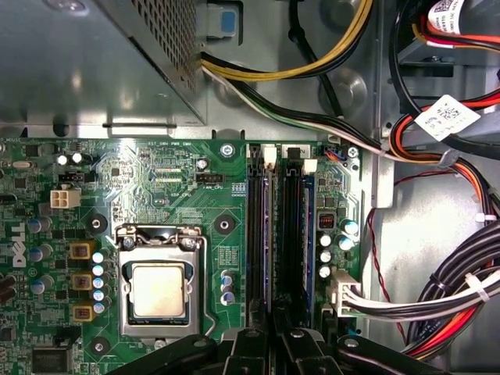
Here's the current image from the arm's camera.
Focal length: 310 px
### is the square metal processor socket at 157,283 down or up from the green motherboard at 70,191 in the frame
Down.

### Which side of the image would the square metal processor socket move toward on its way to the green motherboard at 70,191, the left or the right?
Left.

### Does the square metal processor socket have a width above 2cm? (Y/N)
Y.

